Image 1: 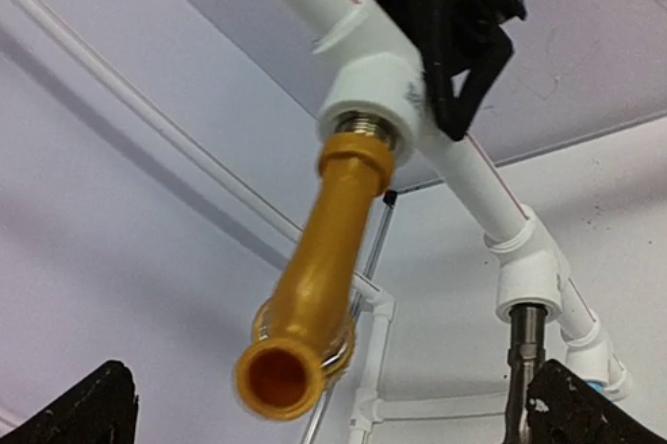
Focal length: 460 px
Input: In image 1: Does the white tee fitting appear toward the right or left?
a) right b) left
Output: a) right
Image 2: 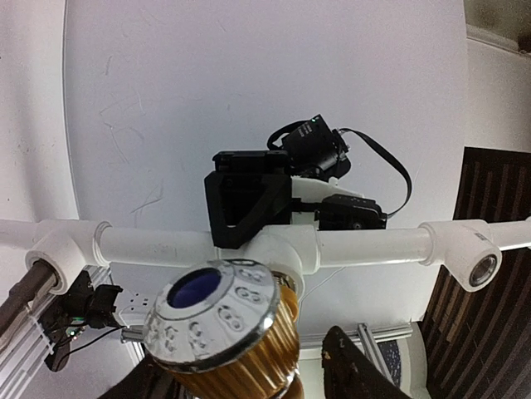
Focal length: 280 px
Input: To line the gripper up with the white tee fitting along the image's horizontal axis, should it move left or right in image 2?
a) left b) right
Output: b) right
